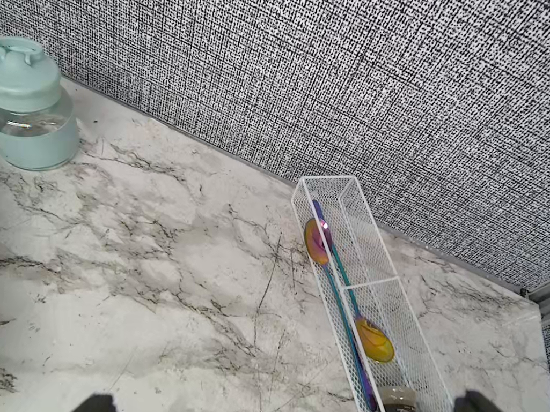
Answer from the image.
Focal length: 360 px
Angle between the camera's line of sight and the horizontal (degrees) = 50
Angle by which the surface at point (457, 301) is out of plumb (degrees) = 90
